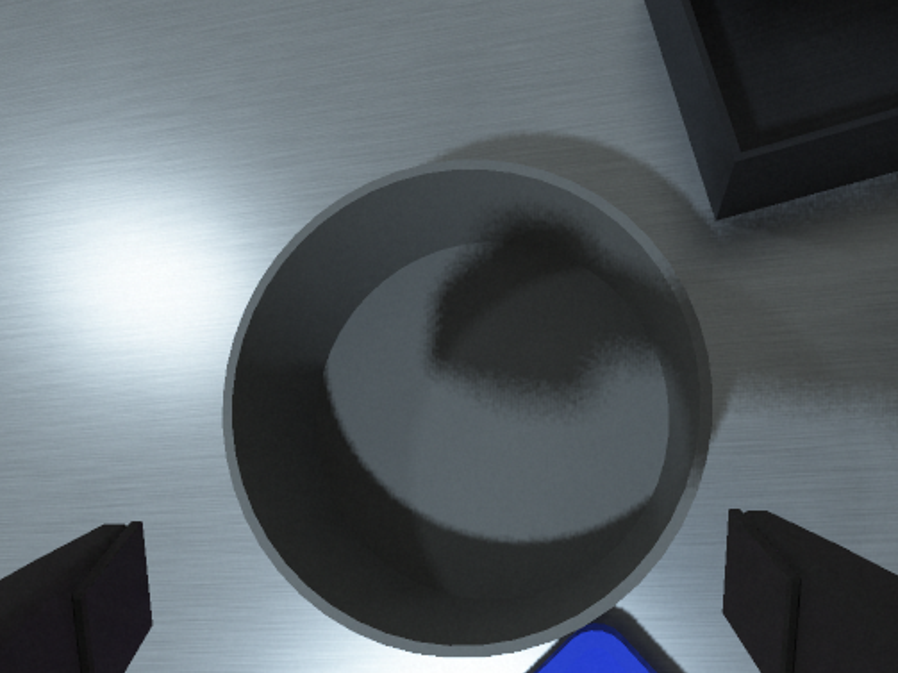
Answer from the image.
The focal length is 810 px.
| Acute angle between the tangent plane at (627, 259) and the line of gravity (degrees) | 5 |
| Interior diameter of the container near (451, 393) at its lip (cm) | 11.6 |
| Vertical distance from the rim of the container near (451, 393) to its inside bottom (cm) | 4.9 |
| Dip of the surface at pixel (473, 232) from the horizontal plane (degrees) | 84 |
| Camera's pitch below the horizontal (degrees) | 74 |
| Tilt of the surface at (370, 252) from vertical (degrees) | 6 |
